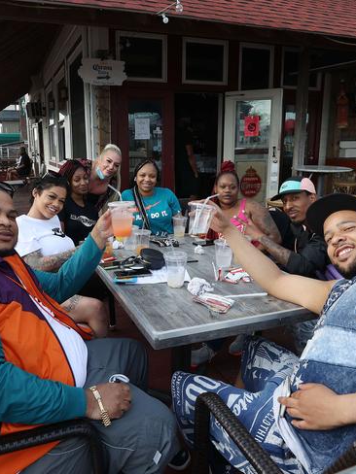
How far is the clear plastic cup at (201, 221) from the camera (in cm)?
213.7
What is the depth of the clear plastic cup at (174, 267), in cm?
203.7
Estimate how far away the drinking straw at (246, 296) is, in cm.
195.0
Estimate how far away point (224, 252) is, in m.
2.322
